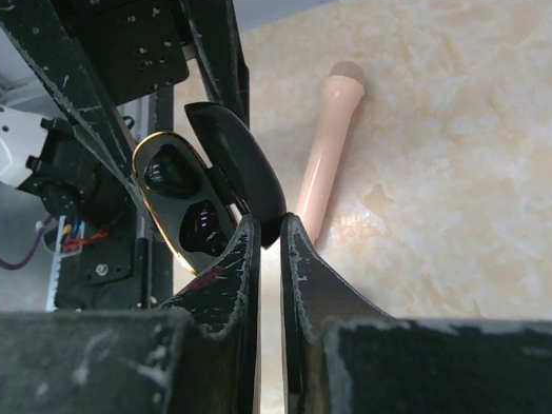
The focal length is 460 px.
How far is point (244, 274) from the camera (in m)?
0.095
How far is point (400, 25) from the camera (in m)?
0.602
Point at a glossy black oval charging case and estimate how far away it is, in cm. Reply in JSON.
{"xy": [189, 192], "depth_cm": 14.7}
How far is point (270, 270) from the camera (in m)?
0.109
